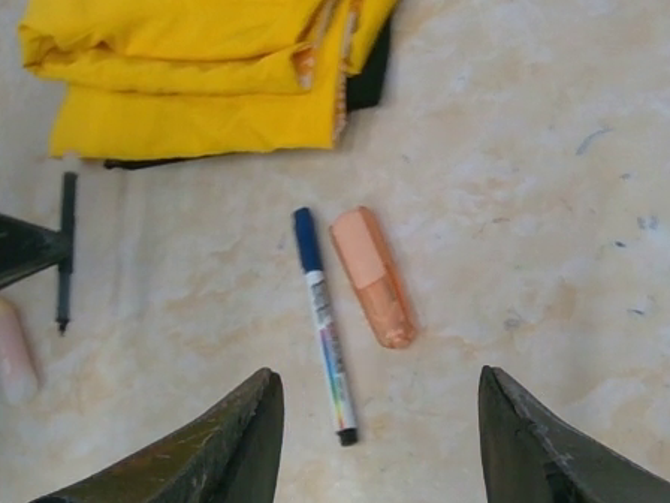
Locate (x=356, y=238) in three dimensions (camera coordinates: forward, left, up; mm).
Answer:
(359, -13, 7)

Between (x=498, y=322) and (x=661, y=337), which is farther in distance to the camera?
(x=498, y=322)

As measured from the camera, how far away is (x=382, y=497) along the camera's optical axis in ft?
1.04

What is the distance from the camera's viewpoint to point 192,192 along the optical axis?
0.46 m

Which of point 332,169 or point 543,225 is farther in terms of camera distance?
point 332,169

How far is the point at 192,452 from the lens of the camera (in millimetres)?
94

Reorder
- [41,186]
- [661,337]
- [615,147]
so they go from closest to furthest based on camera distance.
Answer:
1. [661,337]
2. [615,147]
3. [41,186]

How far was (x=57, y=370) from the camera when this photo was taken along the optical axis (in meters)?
0.47

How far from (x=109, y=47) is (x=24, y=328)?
0.21m

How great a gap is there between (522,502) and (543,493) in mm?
14

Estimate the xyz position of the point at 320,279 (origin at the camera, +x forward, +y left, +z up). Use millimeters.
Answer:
(370, 7, -16)

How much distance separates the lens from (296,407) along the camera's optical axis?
0.36 m

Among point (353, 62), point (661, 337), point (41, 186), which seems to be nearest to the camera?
point (661, 337)

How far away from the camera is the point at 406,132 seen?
0.38 m

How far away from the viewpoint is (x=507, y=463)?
10.9 centimetres

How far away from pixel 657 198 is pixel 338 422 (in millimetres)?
193

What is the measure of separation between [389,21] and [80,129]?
233 millimetres

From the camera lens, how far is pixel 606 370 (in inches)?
11.08

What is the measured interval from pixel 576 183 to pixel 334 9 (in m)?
0.19

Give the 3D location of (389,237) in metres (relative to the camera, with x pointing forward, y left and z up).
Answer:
(0.364, -0.031, 0.008)

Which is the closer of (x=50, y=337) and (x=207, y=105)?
(x=207, y=105)

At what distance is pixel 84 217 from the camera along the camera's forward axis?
19.94 inches

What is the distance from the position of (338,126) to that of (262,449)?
0.29 metres
